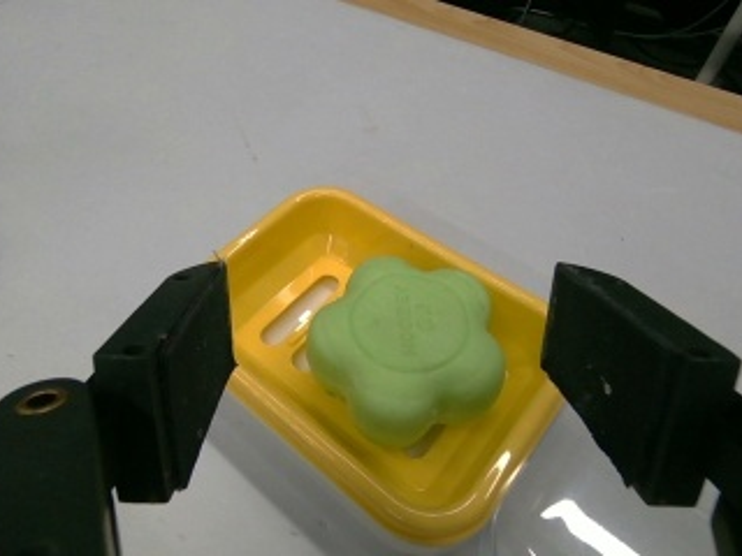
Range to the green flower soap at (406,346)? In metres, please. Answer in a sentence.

In camera coordinates, the green flower soap at (406,346) has a depth of 0.156 metres.

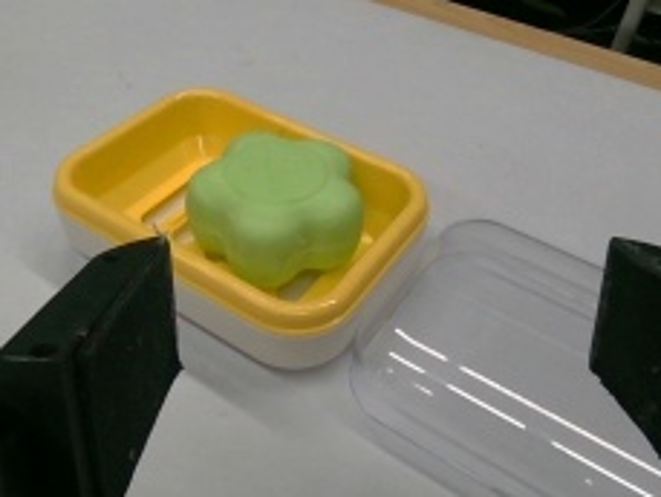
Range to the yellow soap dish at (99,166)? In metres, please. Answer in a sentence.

In camera coordinates, the yellow soap dish at (99,166) has a depth of 0.251 metres.

